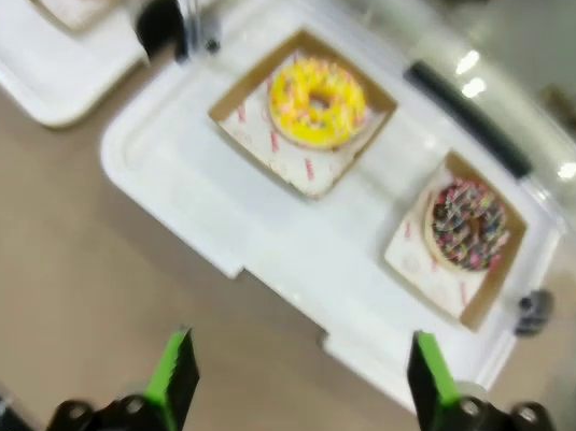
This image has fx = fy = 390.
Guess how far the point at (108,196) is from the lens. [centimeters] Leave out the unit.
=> 34.5
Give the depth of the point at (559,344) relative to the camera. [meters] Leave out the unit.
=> 0.399
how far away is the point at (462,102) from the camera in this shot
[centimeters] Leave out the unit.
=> 19.3
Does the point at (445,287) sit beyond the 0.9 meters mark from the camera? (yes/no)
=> no
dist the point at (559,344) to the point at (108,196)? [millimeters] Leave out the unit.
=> 555
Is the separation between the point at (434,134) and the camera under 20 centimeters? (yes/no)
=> no
